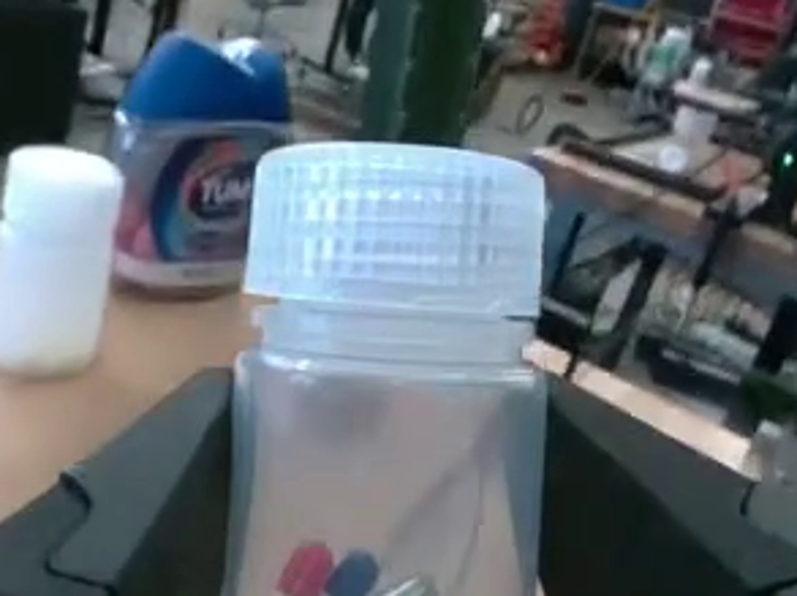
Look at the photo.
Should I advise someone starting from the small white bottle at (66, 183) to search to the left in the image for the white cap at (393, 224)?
No
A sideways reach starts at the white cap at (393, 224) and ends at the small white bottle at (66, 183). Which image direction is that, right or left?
Left
